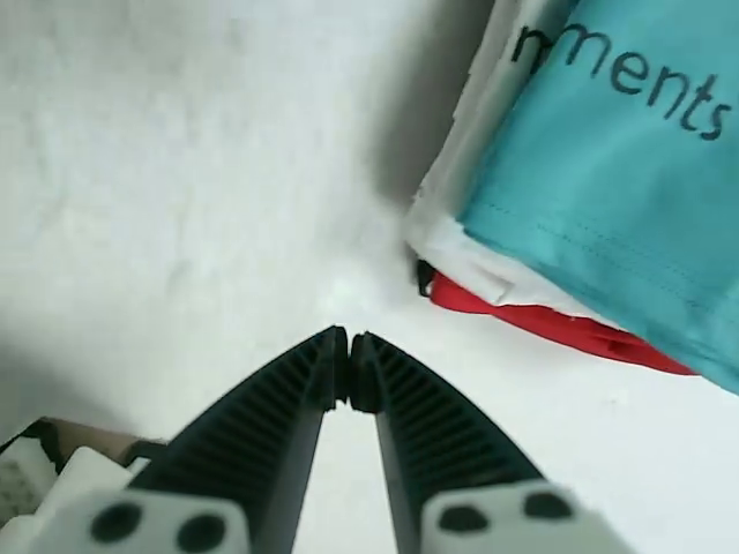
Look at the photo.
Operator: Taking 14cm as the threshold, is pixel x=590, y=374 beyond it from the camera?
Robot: Yes
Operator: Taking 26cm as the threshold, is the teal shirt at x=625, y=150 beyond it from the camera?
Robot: No
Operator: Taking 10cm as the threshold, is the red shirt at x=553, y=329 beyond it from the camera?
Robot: Yes
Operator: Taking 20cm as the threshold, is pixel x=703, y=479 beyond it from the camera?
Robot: Yes
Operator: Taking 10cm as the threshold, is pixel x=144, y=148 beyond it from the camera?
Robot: Yes
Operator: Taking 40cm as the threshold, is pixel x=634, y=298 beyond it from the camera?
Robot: No
